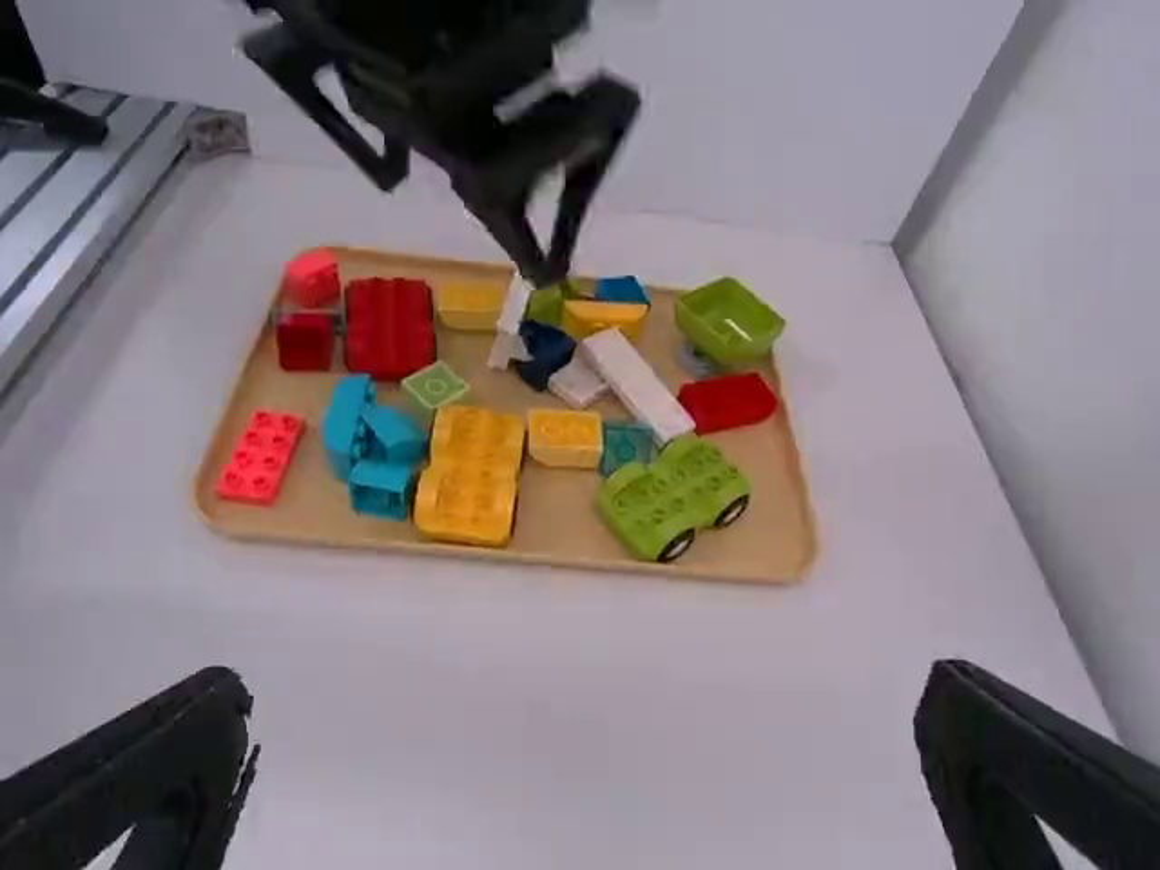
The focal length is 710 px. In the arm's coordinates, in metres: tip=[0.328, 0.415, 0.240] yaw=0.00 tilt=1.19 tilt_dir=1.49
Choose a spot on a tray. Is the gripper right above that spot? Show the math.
Tray: at (365, 533)
Going straight down, the gripper lands: below the image
Offset right in the image ≈ -0.084 m
Offset up in the image ≈ 0.201 m
Image right, in the arm's axes = (cos(yaw), sin(yaw)) = (cos(0.00), sin(0.00)) = (1.000, 0.000)
Image up, in the arm's axes = (-sin(yaw), cos(yaw)) = (0.000, 1.000)
Move = offset right × image right + offset up × image up = -0.084 × (1.000, 0.000) + 0.201 × (0.000, 1.000) = (-0.084, 0.201) m
Goal = tip + move = (0.328, 0.415) + (-0.084, 0.201) = (0.244, 0.616) m
Distance to move = √((-0.084)² + 0.201²) = 0.218 m
Lined up (within 0.02 m)? 0.218 ≥ 0.02, so no
